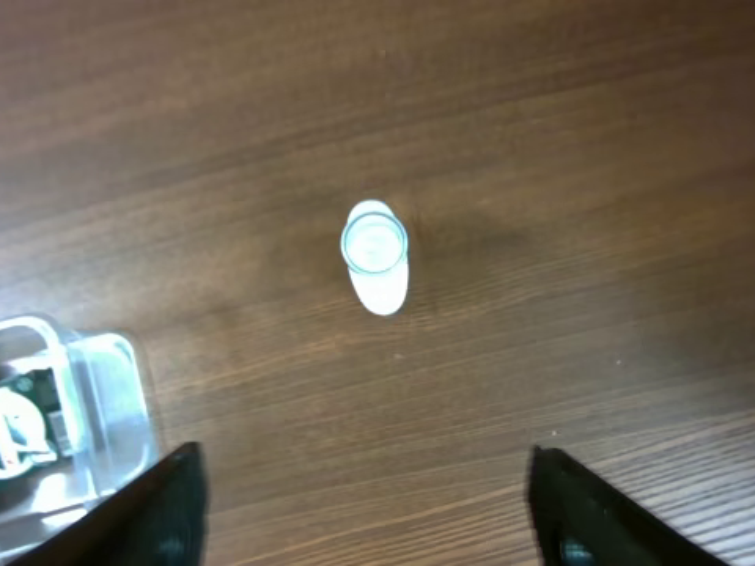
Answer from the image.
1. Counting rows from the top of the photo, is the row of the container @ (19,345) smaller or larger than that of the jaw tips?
smaller
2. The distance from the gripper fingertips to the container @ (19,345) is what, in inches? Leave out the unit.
14.7
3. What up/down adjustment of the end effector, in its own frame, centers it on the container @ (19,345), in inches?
4.8 down
